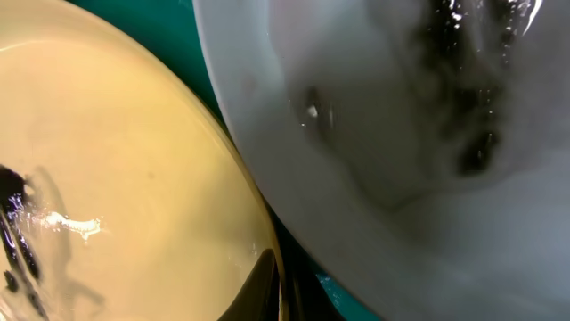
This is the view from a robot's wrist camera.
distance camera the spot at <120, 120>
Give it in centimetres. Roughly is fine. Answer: 10
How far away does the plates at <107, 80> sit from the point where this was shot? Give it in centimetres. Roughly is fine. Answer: 10
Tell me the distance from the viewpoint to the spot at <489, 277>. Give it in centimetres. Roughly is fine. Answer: 8
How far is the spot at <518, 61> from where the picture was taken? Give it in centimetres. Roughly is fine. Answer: 7
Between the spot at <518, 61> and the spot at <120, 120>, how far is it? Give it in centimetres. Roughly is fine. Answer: 12
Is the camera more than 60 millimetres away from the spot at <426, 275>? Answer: Yes
